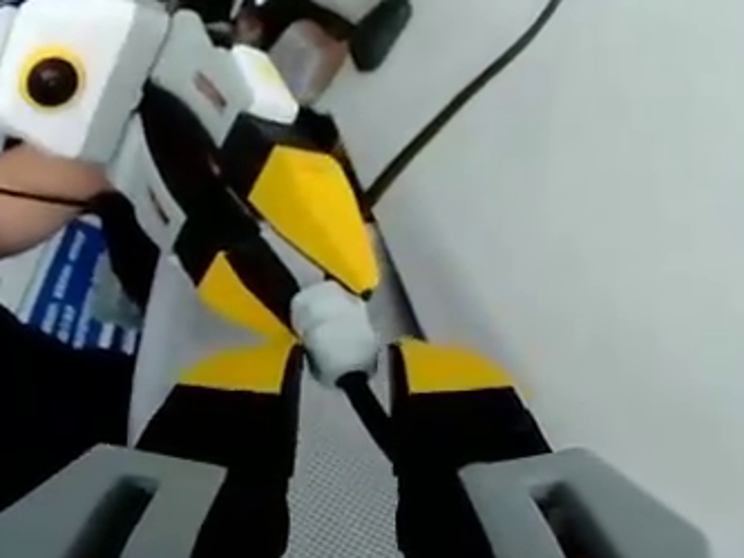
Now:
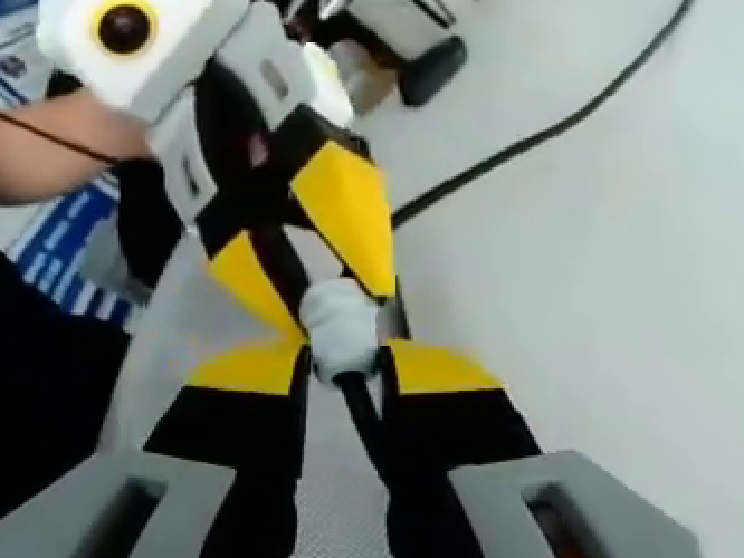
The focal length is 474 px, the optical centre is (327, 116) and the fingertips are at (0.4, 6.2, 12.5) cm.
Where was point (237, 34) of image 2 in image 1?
[164, 55]
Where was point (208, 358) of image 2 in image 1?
[197, 359]
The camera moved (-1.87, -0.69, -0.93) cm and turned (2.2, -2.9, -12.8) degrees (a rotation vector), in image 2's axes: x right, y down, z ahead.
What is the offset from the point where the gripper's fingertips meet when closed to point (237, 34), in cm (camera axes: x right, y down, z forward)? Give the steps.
Same point in image 1: (164, 55)
Lens distortion: too large to triangulate
Estimated depth ≈ 19.4 cm
Right of the camera = (x − centre x) × depth ÷ focal length = (237 − 327) × 19.4 ÷ 474 = -3.7 cm
Down from the camera = (y − centre y) × depth ÷ focal length = (34 − 116) × 19.4 ÷ 474 = -3.4 cm
From the fingertips = (right, down, depth) − fingertips = (-3.7, -3.4, 19.4) − (0.4, 6.2, 12.5) = (-4.1, -9.6, 6.9) cm
Between the fingers? no
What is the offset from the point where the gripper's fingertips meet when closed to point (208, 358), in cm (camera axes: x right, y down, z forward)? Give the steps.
Same point in image 1: (197, 359)
Lens distortion: too large to triangulate
Estimated depth ≈ 27.9 cm
Right of the camera ≈ -7.9 cm
Down from the camera ≈ 16.1 cm
From the fingertips = (right, down, depth) − fingertips = (-7.9, 16.1, 27.9) − (0.4, 6.2, 12.5) = (-8.3, 9.9, 15.4) cm
Between the fingers? no
